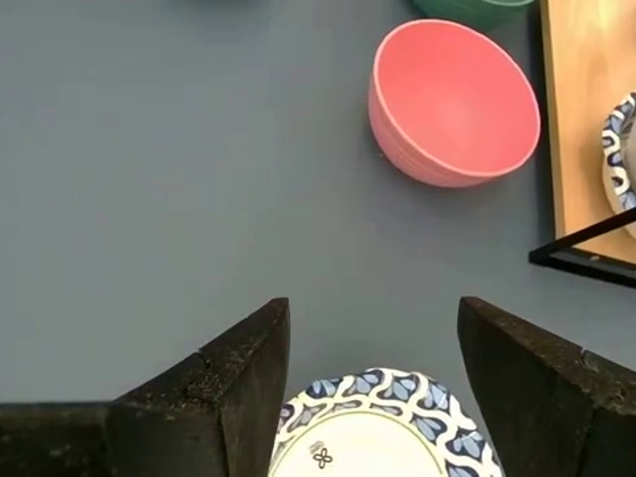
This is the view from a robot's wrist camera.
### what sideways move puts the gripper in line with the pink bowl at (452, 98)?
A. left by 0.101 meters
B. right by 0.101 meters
B. right by 0.101 meters

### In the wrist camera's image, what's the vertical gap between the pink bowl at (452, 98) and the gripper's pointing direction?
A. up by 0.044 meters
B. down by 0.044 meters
A. up by 0.044 meters

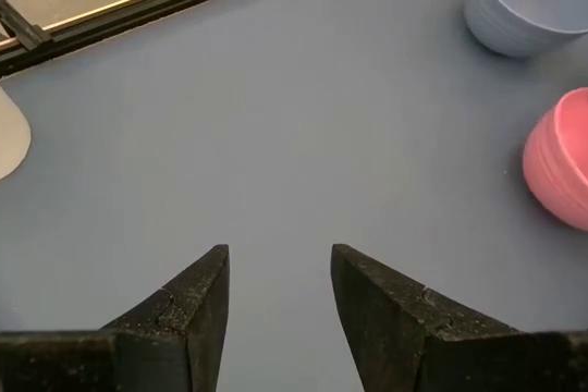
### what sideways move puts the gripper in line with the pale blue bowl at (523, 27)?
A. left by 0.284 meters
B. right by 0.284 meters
B. right by 0.284 meters

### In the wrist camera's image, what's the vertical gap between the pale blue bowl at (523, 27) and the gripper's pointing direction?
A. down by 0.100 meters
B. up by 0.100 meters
B. up by 0.100 meters

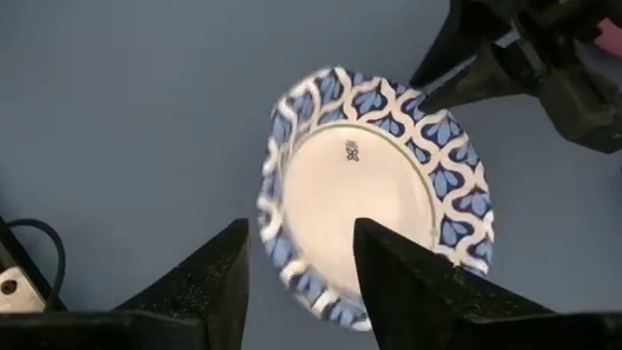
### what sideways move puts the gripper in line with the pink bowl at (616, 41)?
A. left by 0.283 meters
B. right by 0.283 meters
B. right by 0.283 meters

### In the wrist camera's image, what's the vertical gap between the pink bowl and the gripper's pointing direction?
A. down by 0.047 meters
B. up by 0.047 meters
B. up by 0.047 meters

